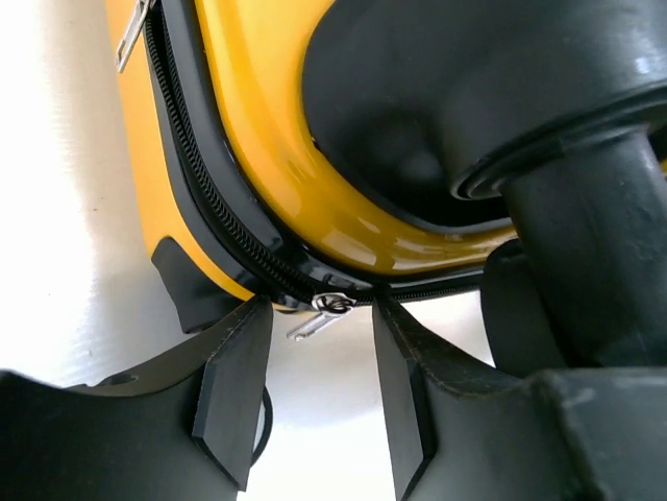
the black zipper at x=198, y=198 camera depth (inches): 5.5
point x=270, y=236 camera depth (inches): 5.4
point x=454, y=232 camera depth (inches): 5.2
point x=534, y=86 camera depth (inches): 3.0
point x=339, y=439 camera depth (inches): 9.9
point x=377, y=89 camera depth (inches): 4.0
